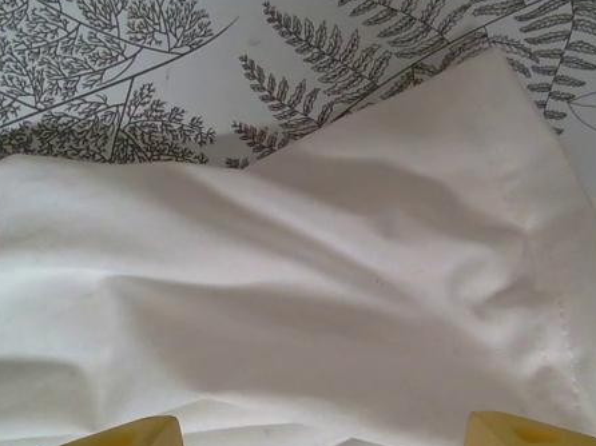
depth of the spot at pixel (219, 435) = 16.2 centimeters
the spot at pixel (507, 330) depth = 15.2 centimeters
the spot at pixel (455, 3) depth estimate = 15.8 centimeters
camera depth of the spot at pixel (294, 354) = 15.6 centimeters
